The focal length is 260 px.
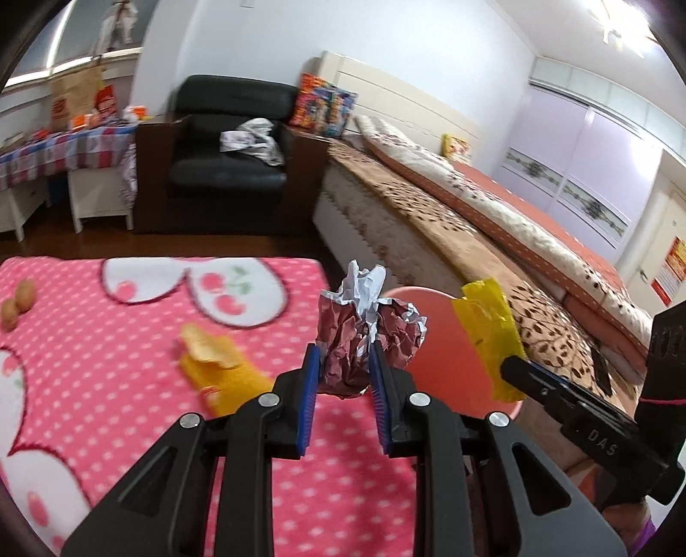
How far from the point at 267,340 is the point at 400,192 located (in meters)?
0.772

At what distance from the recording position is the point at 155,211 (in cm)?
94.1

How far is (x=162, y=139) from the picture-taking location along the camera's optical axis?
0.766 m

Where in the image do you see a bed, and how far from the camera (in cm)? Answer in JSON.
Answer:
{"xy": [492, 240], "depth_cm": 75.8}

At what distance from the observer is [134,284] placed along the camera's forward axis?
0.234 meters

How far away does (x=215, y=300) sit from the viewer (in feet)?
0.880

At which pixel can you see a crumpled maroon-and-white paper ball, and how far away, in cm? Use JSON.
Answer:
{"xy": [368, 329], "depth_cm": 13.6}

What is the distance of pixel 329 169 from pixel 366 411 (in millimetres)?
1164

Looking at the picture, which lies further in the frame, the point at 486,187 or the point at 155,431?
the point at 486,187

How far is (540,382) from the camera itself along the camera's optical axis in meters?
0.124

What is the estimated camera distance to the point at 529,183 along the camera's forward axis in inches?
87.32

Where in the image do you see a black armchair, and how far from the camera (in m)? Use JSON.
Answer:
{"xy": [221, 175], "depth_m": 0.993}

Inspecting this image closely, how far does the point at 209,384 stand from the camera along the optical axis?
18.8 centimetres

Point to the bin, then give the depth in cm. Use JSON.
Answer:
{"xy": [445, 367], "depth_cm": 39.6}

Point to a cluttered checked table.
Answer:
(64, 150)

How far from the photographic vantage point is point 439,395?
0.405 meters

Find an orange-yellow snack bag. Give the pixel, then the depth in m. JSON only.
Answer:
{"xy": [218, 364], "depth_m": 0.191}

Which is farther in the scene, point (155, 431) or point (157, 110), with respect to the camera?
point (157, 110)

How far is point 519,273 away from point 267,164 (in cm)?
111.8

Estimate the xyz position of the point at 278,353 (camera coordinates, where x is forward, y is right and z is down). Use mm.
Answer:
(248, -65, 70)

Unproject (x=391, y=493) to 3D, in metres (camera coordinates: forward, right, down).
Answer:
(0.159, 0.038, 0.169)

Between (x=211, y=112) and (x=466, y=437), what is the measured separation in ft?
5.482

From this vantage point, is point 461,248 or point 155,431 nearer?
point 155,431
